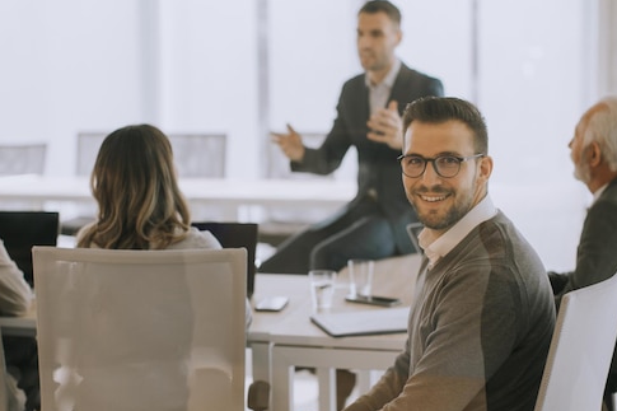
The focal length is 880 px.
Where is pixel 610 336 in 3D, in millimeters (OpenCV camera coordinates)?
(498, 216, 1456)

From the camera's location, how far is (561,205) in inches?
107

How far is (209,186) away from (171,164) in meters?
2.24

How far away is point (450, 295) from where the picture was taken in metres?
1.41

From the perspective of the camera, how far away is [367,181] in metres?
2.32

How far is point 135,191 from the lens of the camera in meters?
1.84

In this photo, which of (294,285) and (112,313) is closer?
(112,313)

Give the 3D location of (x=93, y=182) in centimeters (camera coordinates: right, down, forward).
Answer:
(-46, -5, 188)

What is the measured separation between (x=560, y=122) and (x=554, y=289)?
278 centimetres

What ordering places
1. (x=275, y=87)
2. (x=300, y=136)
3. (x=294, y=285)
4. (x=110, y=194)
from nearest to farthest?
1. (x=110, y=194)
2. (x=294, y=285)
3. (x=300, y=136)
4. (x=275, y=87)

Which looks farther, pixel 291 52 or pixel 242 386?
pixel 291 52

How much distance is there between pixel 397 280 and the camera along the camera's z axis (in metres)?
2.30

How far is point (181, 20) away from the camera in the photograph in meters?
5.32

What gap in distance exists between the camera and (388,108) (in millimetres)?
2001

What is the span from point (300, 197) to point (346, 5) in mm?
1871

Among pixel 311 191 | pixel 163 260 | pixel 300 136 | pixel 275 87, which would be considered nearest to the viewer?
pixel 163 260

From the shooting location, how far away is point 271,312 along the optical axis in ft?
6.75

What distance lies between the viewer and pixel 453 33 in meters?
4.93

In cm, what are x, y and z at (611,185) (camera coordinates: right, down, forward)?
(68, -5, 198)

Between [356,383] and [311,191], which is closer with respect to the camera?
[356,383]

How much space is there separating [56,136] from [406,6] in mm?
2078

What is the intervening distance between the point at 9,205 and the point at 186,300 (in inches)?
31.3

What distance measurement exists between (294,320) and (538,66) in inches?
138
